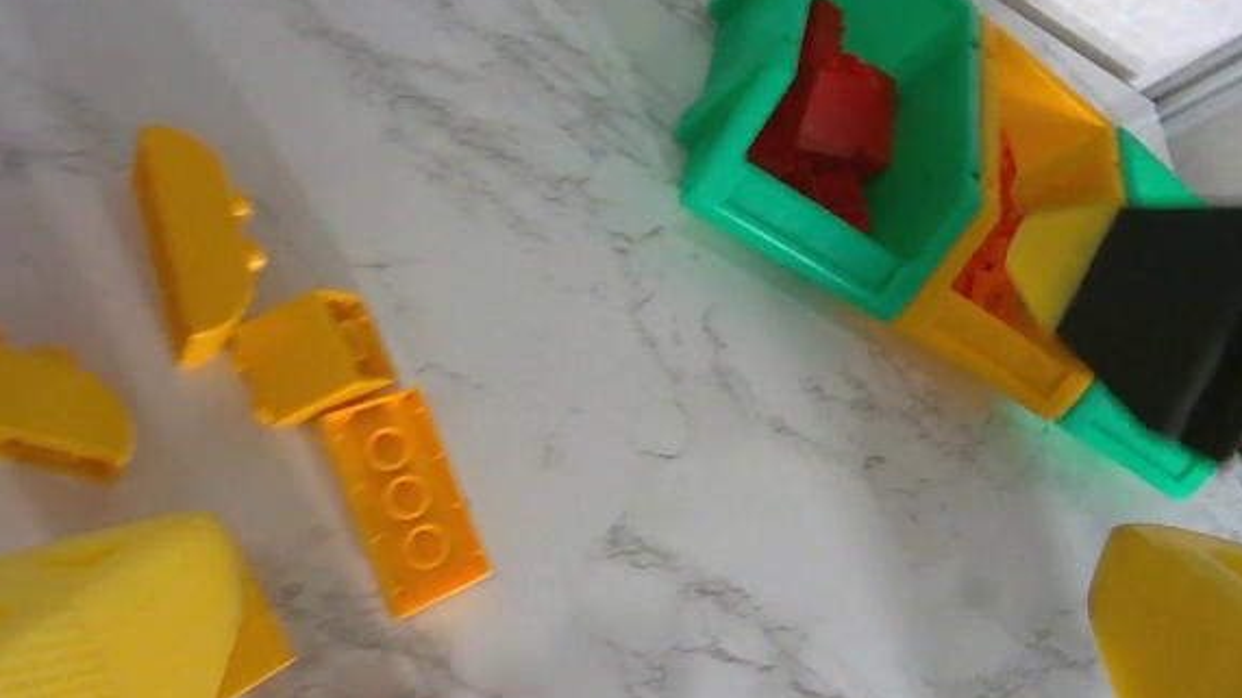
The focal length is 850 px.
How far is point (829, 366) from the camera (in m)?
0.402
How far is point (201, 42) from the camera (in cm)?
28.6
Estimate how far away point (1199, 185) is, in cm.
77.5
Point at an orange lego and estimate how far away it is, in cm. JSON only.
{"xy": [386, 449], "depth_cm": 26.3}
